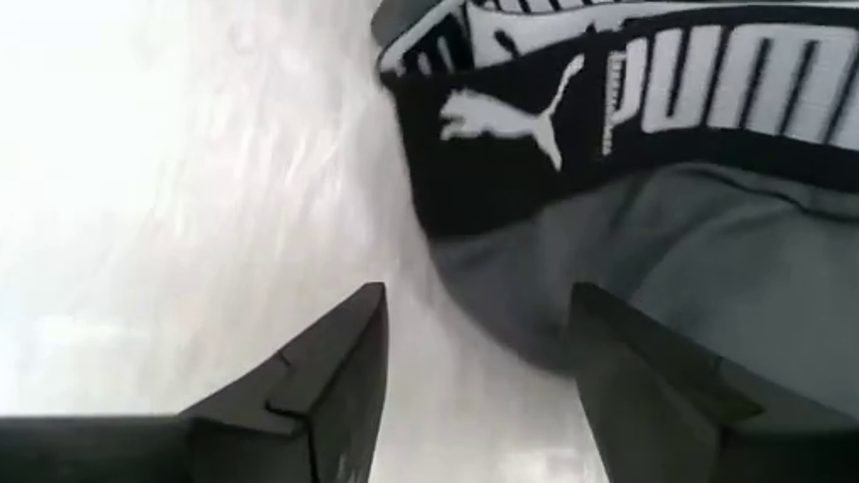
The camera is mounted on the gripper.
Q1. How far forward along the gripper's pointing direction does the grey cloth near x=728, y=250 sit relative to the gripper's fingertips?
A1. The forward offset of the grey cloth near x=728, y=250 from the gripper's fingertips along the approach axis is 3.7 cm.

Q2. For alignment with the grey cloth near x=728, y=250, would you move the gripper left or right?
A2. Horizontally, the grey cloth near x=728, y=250 is offset from the gripper to the right.

